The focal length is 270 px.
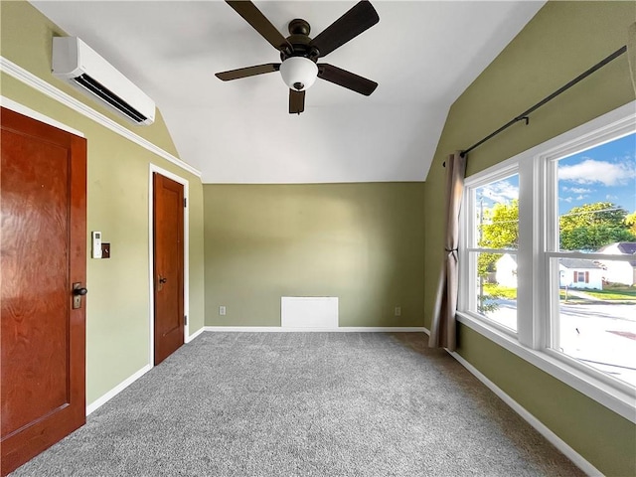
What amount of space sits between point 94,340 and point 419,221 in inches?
151

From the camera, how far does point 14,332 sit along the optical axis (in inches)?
60.9

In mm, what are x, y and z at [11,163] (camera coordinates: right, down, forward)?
(-1737, -425, 1527)

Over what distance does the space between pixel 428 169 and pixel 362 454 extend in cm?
334

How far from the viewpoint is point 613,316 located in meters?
1.54

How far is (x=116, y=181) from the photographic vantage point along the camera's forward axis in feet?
7.55

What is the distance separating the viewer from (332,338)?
11.8 feet

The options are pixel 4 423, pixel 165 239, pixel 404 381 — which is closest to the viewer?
pixel 4 423

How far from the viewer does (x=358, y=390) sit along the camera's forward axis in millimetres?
2344

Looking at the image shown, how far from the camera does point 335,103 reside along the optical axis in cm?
296

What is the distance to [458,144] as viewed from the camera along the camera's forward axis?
291 centimetres

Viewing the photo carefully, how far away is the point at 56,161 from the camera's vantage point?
5.77ft

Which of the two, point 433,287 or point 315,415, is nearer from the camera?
point 315,415

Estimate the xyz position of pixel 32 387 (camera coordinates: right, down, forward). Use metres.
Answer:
(-1.73, 0.90, 1.64)

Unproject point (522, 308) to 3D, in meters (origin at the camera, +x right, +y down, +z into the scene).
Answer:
(1.52, 0.52, 2.01)

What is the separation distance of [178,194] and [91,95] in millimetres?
1393

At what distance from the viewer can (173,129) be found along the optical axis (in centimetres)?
321

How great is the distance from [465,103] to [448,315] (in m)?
2.20

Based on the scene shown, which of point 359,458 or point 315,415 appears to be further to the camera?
point 315,415

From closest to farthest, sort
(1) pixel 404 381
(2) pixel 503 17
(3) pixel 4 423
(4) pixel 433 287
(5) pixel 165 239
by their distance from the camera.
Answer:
1. (3) pixel 4 423
2. (2) pixel 503 17
3. (1) pixel 404 381
4. (5) pixel 165 239
5. (4) pixel 433 287

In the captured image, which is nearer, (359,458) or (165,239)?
(359,458)

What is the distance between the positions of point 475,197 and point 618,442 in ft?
6.76

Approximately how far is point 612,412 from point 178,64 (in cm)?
367
